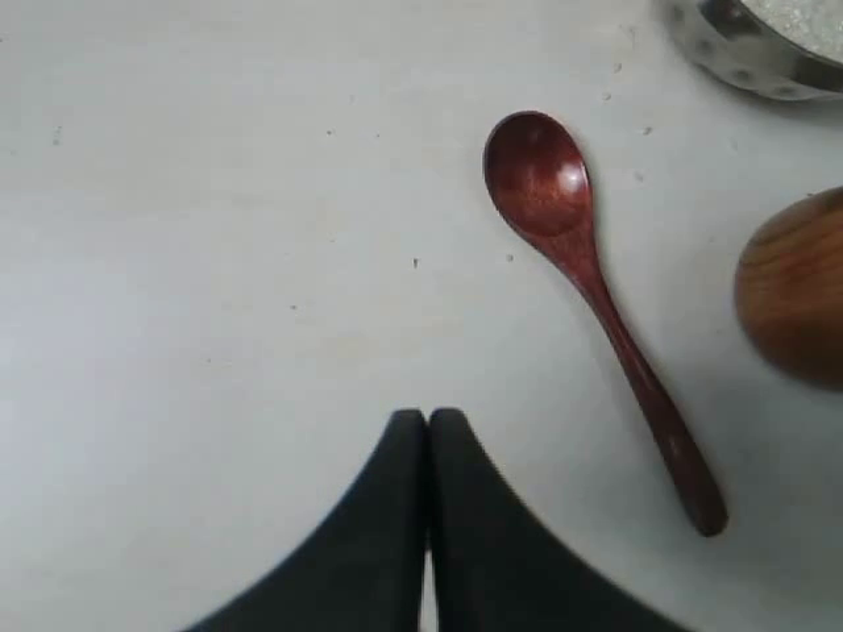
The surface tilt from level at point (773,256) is 82 deg.
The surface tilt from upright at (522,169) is 74 deg.
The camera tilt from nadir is 11 deg.
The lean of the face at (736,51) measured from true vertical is 9 deg.
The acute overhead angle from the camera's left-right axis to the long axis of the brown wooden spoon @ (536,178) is 58 deg.
